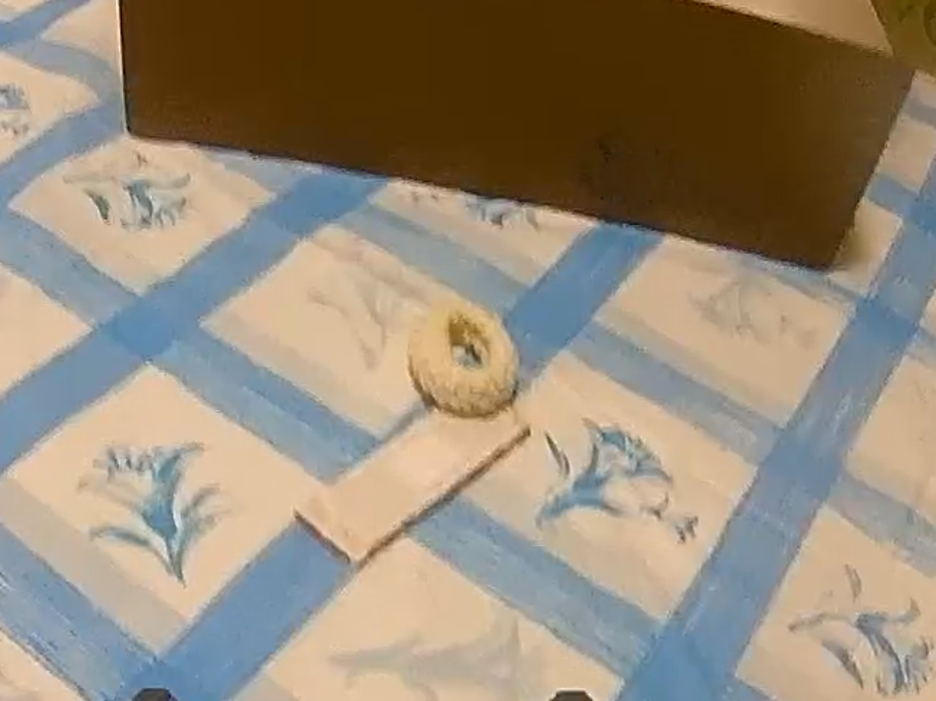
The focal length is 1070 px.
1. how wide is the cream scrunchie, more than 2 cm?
Yes
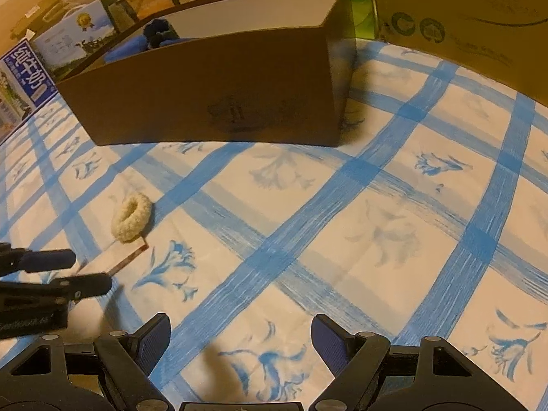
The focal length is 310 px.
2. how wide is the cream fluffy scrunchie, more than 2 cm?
Yes
